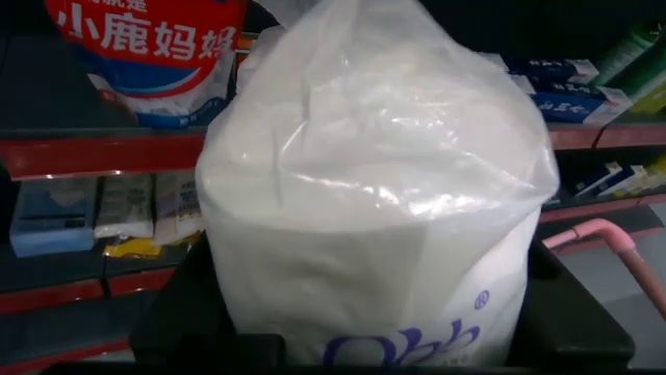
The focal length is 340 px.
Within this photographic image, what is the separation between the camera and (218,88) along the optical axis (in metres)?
0.36

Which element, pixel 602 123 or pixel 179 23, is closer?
pixel 179 23

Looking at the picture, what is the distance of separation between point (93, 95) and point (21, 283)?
18.86 inches

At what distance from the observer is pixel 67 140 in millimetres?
328

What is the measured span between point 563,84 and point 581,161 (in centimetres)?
72.0

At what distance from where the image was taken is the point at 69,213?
0.65 metres

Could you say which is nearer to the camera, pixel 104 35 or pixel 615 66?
pixel 104 35

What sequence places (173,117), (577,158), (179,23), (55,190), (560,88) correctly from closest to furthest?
(179,23) < (173,117) < (560,88) < (55,190) < (577,158)

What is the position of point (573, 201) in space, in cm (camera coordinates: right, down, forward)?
(79.1, 4.1, 110.0)

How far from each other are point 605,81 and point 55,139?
0.83 m

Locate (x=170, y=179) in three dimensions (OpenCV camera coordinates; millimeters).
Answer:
(-332, -19, 721)

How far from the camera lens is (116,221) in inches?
26.24

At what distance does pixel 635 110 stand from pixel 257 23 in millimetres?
746

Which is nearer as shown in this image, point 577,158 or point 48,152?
point 48,152

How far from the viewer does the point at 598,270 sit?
1595mm

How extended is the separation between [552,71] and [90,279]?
902mm

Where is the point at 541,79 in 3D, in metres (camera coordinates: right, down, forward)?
(0.337, -0.173, 0.540)

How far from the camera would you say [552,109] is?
54.9 centimetres

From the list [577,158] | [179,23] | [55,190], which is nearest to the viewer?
[179,23]

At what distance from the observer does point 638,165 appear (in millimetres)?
1092

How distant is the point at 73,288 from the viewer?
64.7cm

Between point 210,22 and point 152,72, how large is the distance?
0.238ft

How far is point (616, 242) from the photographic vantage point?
0.55 m
